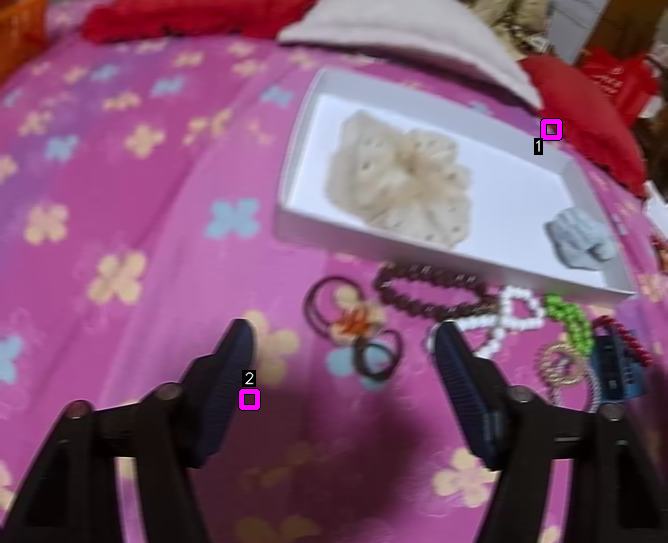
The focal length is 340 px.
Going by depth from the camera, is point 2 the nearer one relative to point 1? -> Yes
